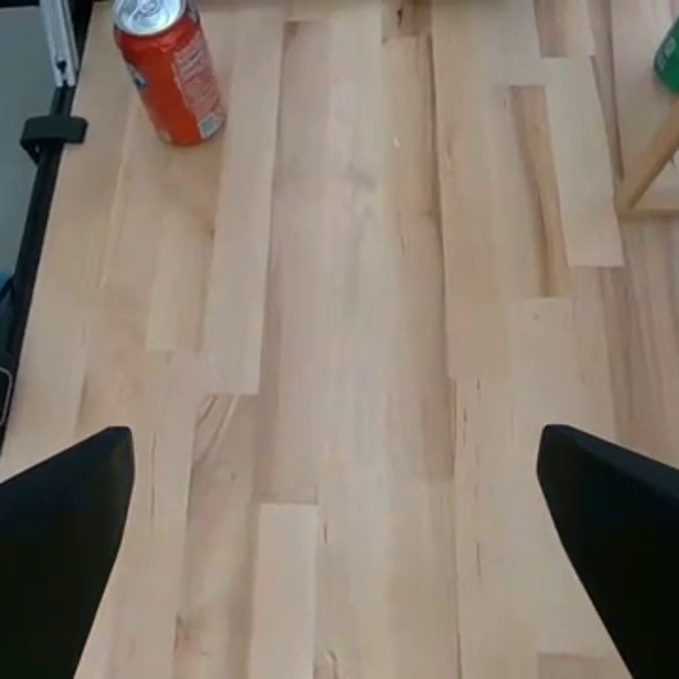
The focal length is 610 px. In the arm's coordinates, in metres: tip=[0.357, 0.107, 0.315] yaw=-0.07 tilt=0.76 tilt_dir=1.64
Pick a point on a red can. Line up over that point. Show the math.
Red can: at (159, 31)
Going straight down, the gripper lands at: (359, 556)
Offset right in the image ≈ -0.126 m
Offset up in the image ≈ 0.345 m
Image right, in the arm's axes = (cos(yaw), sin(yaw)) = (cos(-0.07), sin(-0.07)) = (0.998, -0.070)
Image up, in the arm's axes = (-sin(yaw), cos(yaw)) = (0.070, 0.998)
Move = offset right · image right + offset up · image up = -0.126 · (0.998, -0.070) + 0.345 · (0.070, 0.998) = (-0.102, 0.353) m
New position = tip + move = (0.357, 0.107) + (-0.102, 0.353) = (0.255, 0.460) m
Length of the move = √((-0.102)² + 0.353²) = 0.367 m
Lined up already (within 0.02 m)? 0.367 ≥ 0.02, so no
